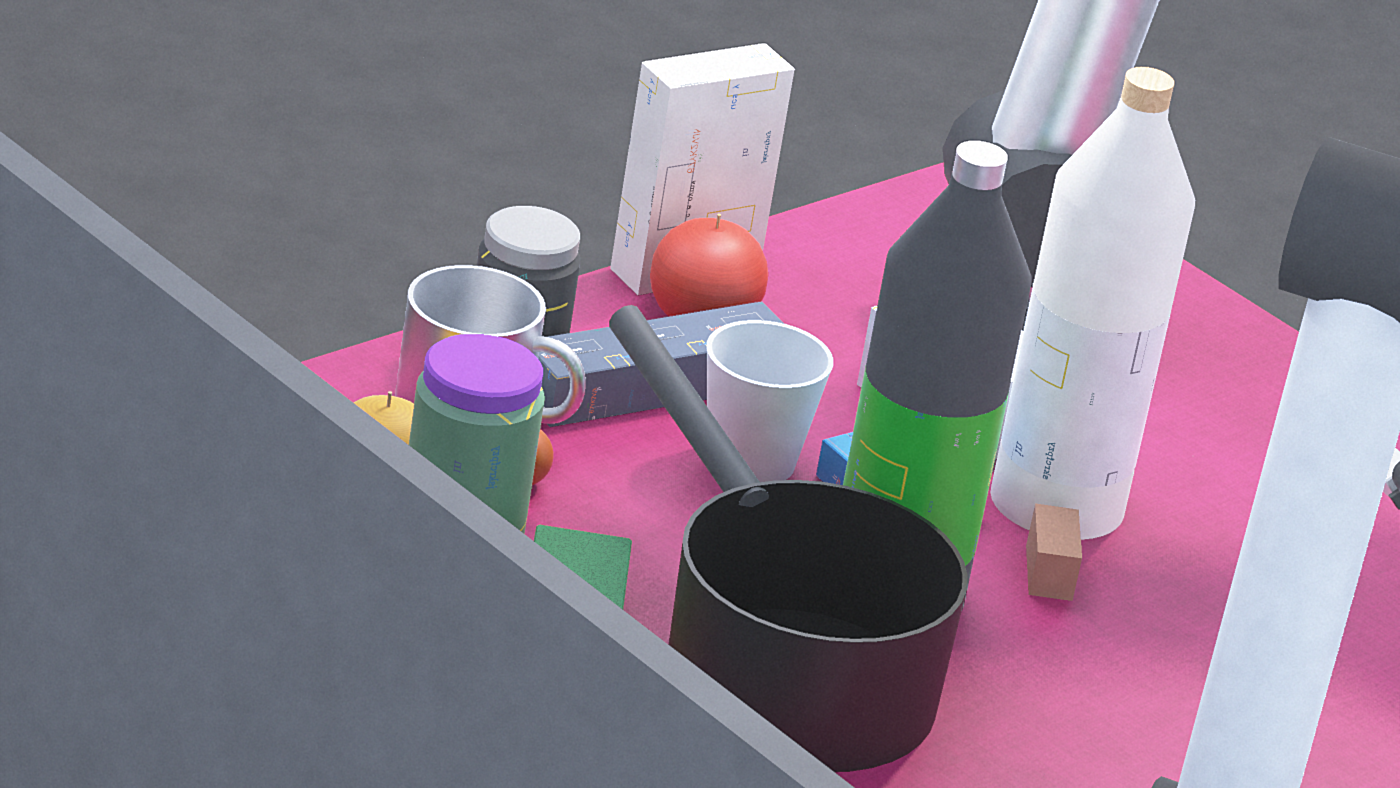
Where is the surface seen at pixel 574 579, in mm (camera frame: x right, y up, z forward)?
(-60, -89, 2184)

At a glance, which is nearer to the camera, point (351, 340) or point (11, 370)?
point (11, 370)

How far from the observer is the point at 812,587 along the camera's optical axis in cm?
279.4

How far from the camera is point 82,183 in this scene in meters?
4.42

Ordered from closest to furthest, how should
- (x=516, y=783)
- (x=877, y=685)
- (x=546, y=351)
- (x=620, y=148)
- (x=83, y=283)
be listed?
(x=516, y=783) < (x=83, y=283) < (x=877, y=685) < (x=546, y=351) < (x=620, y=148)

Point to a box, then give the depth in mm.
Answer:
(700, 149), 3072 mm

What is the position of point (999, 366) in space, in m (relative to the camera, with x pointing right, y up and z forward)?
(0.179, 0.016, 2.725)

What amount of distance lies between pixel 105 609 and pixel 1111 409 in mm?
711

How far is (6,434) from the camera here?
251.5 centimetres

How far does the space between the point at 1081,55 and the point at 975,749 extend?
53.3 centimetres

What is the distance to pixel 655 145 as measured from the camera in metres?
3.06

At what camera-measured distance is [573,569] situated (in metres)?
2.75

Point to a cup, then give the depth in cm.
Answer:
(766, 391), 287.7 cm

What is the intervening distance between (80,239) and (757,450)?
63.0cm

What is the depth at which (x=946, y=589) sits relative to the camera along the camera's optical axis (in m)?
2.73

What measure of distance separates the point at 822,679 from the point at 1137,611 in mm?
312

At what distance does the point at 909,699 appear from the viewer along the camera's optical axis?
266.5 cm

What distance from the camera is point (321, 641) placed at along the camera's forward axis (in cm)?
233.2

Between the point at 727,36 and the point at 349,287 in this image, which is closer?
the point at 349,287
